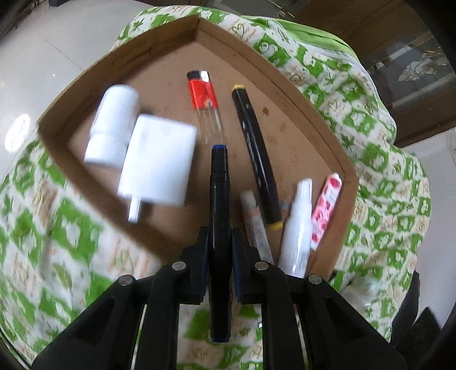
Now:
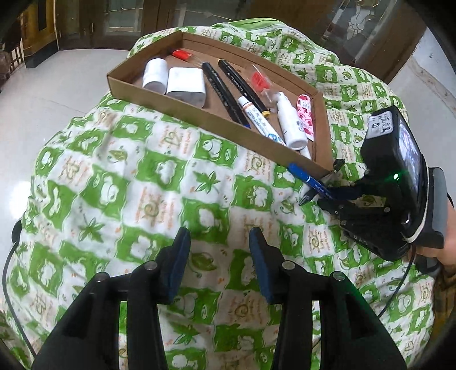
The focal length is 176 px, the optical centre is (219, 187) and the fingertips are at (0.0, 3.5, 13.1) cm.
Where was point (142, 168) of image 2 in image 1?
[89, 299]
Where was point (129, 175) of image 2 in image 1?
[78, 305]
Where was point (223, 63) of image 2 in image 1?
[241, 99]
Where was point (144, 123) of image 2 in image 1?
[89, 226]
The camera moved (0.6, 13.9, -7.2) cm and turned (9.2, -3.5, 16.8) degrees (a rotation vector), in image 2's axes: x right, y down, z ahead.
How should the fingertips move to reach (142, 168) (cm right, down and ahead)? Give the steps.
Match in image 1: (89, 299)
Lens distortion: too large to triangulate
Depth by eye: about 14.7 cm
Right of the camera: about -6.9 cm
Down from the camera: about -1.6 cm
From the fingertips = (right, down, depth) - fingertips = (-6.9, -1.6, 14.7) - (0.0, 3.5, 13.1) = (-6.9, -5.1, 1.6) cm
If I closed now, would that point be between the fingertips? no
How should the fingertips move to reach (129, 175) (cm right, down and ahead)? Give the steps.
Match in image 1: (78, 305)
Lens distortion: too large to triangulate
Depth by eye: about 13.9 cm
Right of the camera: about -7.8 cm
Down from the camera: about -1.0 cm
From the fingertips = (right, down, depth) - fingertips = (-7.8, -1.0, 13.9) - (0.0, 3.5, 13.1) = (-7.8, -4.5, 0.8) cm
If I closed now, would that point be between the fingertips? no
